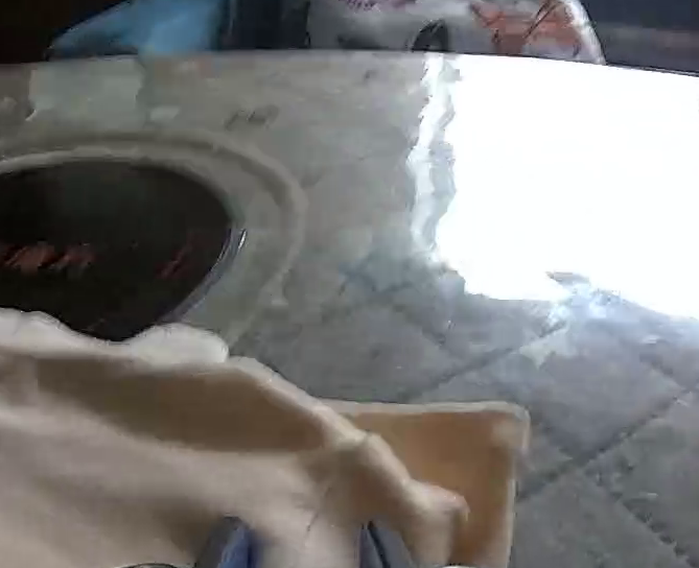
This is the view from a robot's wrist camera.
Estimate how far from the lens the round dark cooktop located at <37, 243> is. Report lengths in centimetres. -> 35.3 cm
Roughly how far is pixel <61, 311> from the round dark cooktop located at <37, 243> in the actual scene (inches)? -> 2.7 in
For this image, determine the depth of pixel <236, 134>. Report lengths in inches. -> 17.9 in
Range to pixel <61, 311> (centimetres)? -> 30.1 cm
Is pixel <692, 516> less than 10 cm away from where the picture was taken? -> no
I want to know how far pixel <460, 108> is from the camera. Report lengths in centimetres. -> 48.2 cm
